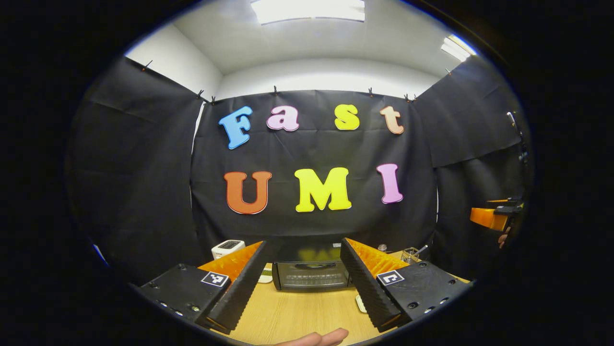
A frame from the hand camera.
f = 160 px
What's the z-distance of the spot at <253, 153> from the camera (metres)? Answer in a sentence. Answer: The distance from the camera to the spot at <253, 153> is 0.931 metres.
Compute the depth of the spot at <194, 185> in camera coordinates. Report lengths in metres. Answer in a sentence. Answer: The photo places the spot at <194, 185> at a depth of 0.818 metres.
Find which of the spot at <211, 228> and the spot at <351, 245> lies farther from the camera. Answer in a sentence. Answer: Of the spot at <211, 228> and the spot at <351, 245>, the one farther from the camera is the spot at <211, 228>.
